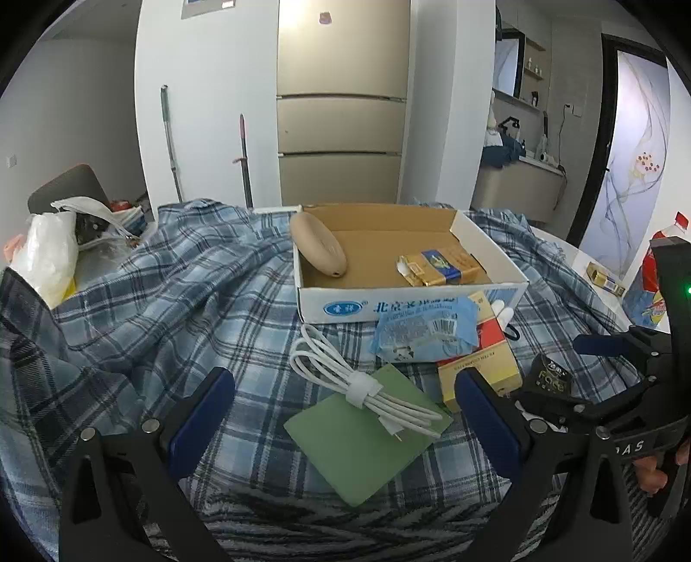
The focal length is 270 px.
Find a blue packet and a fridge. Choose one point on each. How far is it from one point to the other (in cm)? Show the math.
Blue packet: at (426, 335), depth ~ 17.9 cm
Fridge: at (343, 100), depth ~ 83.8 cm
Gap across the image ~ 77.7 cm
Depth gap = 83.8 - 17.9 = 65.9 cm
Distance = sqrt(gap across the image**2 + depth gap**2) = sqrt(77.7**2 + 65.9**2) = 101.9 cm
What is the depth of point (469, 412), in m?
0.091
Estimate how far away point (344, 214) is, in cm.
35.5
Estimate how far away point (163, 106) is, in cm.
97.0
